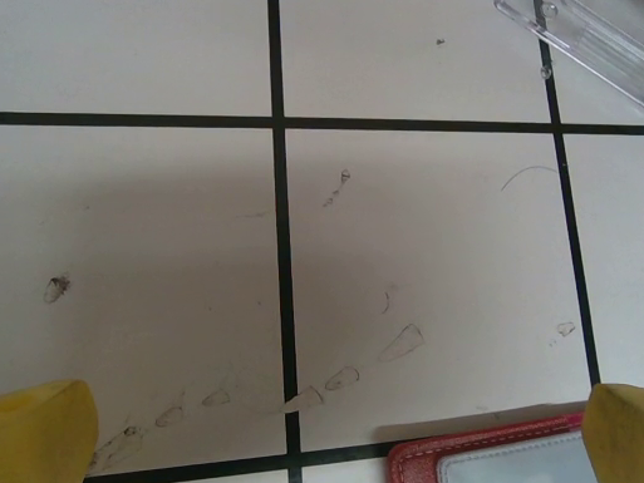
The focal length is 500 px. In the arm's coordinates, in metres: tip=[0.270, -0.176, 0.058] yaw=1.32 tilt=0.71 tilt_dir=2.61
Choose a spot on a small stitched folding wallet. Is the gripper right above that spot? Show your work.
Small stitched folding wallet: pixel (526, 473)
Where the gripper would land: (297, 383)
Error right in the image: about 0.070 m
Error up in the image: about -0.028 m
Image right, in the arm's axes = (cos(yaw), sin(yaw)) = (cos(1.32), sin(1.32)) = (0.248, 0.969)
Image up, in the arm's axes = (-sin(yaw), cos(yaw)) = (-0.969, 0.248)
Move = error right * image right + error up * image up = 0.070 * (0.248, 0.969) + (-0.028) * (-0.969, 0.248) = (0.044, 0.061) m
New position = tip + move = (0.270, -0.176) + (0.044, 0.061) = (0.314, -0.115) m
Length of the move = sqrt(0.044^2 + 0.061^2) = 0.075 m
Lined up (within 0.02 m)? 0.075 >= 0.02, so no
